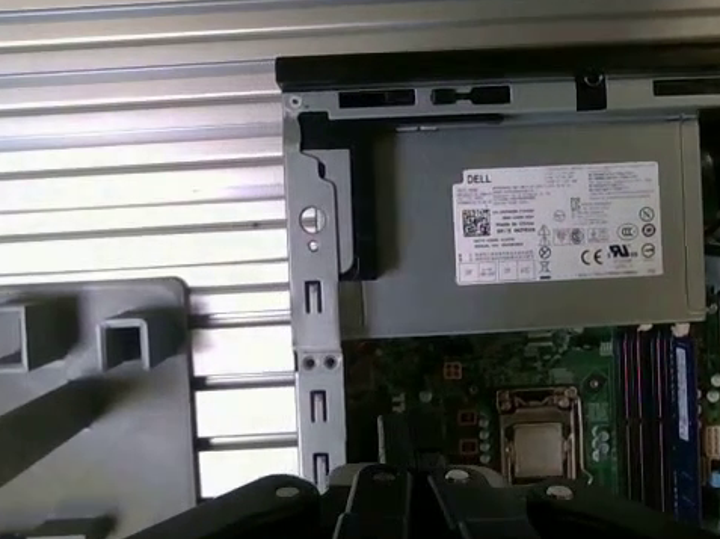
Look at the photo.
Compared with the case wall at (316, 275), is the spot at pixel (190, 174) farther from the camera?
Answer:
yes
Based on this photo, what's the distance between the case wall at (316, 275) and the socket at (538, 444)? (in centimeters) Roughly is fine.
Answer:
The distance is about 23 centimeters.
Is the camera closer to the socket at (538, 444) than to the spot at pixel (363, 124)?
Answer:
no
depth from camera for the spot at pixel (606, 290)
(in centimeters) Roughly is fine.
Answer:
It's 22 centimeters away.
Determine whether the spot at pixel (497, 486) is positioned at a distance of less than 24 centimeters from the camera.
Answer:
yes
